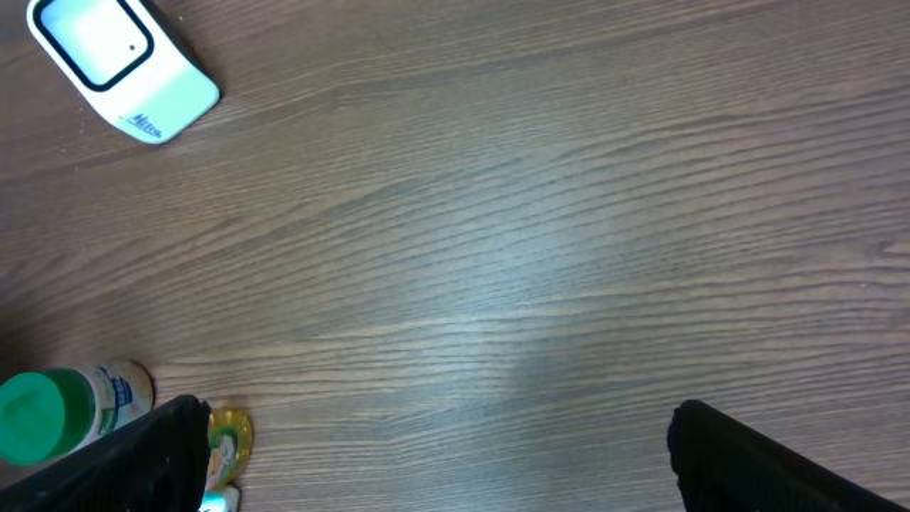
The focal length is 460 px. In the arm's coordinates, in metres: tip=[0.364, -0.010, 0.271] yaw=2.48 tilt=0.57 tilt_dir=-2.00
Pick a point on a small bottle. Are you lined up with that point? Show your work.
Small bottle: pixel (67, 406)
Spot straight below the gripper: (503, 339)
Offset right in the picture: about -0.318 m
Offset up in the picture: about -0.050 m
Picture right, in the arm's axes = (cos(yaw), sin(yaw)) = (cos(2.48), sin(2.48)) = (-0.789, 0.614)
Picture up, in the arm's axes = (-sin(yaw), cos(yaw)) = (-0.614, -0.789)
Move = offset right * picture right + offset up * picture up = -0.318 * (-0.789, 0.614) + (-0.050) * (-0.614, -0.789) = (0.282, -0.156) m
Target = tip + move = (0.364, -0.010) + (0.282, -0.156) = (0.646, -0.166) m
Distance to move = sqrt(0.282^2 + (-0.156)^2) = 0.322 m
Lined up (within 0.02 m)? 0.322 >= 0.02, so no
